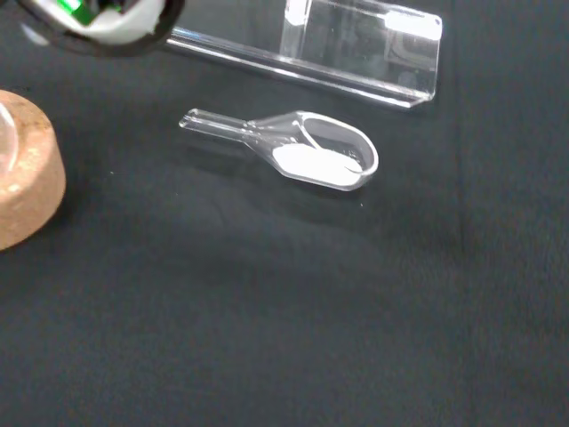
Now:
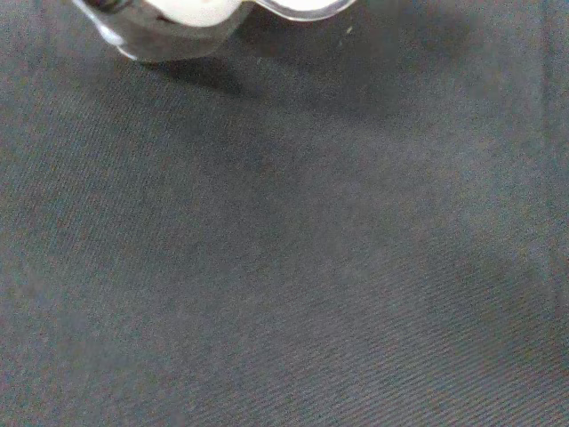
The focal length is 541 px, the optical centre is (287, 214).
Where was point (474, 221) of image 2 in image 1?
[429, 295]
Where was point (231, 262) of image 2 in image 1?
[320, 320]
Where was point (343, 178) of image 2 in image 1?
[365, 278]
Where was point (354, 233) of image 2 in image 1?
[373, 304]
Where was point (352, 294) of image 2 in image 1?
[375, 332]
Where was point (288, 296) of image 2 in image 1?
[346, 334]
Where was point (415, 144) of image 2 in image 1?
[398, 258]
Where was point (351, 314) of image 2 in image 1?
[375, 341]
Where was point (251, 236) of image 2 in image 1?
[327, 307]
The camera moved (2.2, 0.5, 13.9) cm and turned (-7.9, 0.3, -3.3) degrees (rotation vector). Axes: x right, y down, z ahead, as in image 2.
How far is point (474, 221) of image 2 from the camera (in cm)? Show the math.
Match in image 1: (429, 295)
Lens distortion: small
Without the rotation = (429, 295) rotated by (7.9, -0.3, 3.3) degrees = (422, 228)
Parallax in x = 422 - 474 = -52 px
Pixels from centre = 422 - 287 = 135 px
Depth = (focal length × move right - pixels from centre × move ahead) / parallax = (541 × 2.2 - 135 × 13.9) / (-52) = (1190.2 - 1876.5) / (-52) = -686.3 / (-52) = 13.2 cm
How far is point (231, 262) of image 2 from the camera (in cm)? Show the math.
Match in image 1: (320, 320)
Lens distortion: small
Without the rotation = (320, 320) rotated by (7.9, -0.3, 3.3) degrees = (313, 246)
Parallax in x = 313 - 231 = 82 px
Pixels from centre = 313 - 287 = 26 px
Depth = (focal length × move right - pixels from centre × move ahead) / parallax = (541 × 2.2 - 26 × 13.9) / 82 = (1190.2 - 361.4) / 82 = 828.8 / 82 = 10.1 cm
